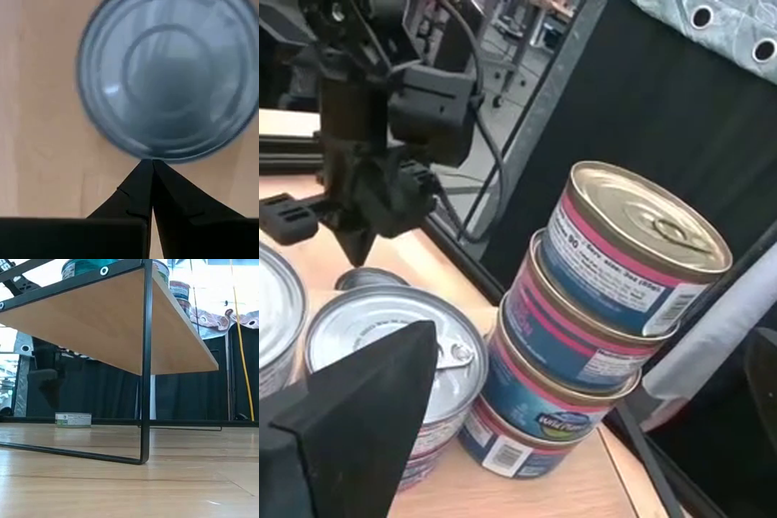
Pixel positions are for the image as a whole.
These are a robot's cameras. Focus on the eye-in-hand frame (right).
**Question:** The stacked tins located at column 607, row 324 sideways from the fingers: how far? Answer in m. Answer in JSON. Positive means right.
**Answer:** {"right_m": 0.014}

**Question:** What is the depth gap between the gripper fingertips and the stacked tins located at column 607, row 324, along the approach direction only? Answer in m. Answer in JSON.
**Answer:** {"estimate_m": 0.086}

